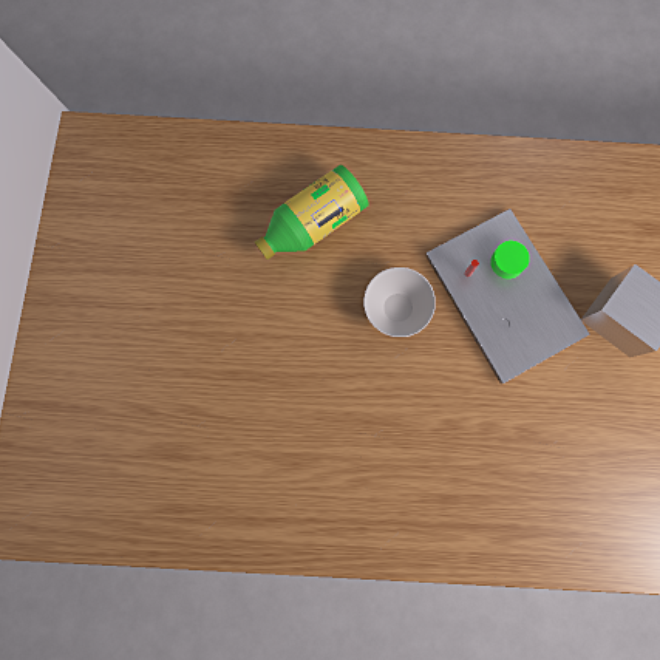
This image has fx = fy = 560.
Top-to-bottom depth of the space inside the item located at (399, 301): 4.0 cm
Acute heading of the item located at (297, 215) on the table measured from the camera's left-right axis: 36°
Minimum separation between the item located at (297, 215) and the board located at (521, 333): 10.4 cm
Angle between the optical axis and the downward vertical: 10°
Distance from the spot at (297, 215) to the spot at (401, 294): 17.9 cm
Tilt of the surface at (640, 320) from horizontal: 0°
